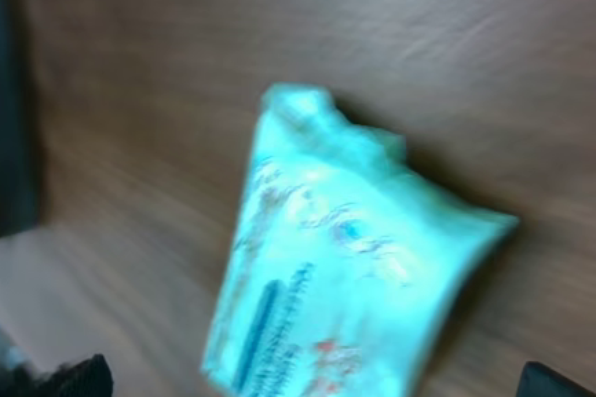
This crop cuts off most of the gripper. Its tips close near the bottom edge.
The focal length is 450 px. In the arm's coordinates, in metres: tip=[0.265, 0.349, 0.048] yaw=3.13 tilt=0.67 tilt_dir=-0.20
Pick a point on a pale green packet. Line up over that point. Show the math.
Pale green packet: at (362, 246)
Spot straight below the gripper: (394, 314)
Error right in the image ≈ -0.010 m
Error up in the image ≈ 0.018 m
Image right, in the arm's axes = (cos(yaw), sin(yaw)) = (cos(3.13), sin(3.13)) = (-1.000, 0.012)
Image up, in the arm's axes = (-sin(yaw), cos(yaw)) = (-0.012, -1.000)
Move = error right × image right + error up × image up = -0.010 × (-1.000, 0.012) + 0.018 × (-0.012, -1.000) = (0.010, -0.018) m
Goal = tip + move = (0.265, 0.349) + (0.010, -0.018) = (0.275, 0.331) m
Distance to move = √(0.010² + (-0.018)²) = 0.021 m
Lined up to begin with (within 0.02 m)? 0.021 ≥ 0.02, so no
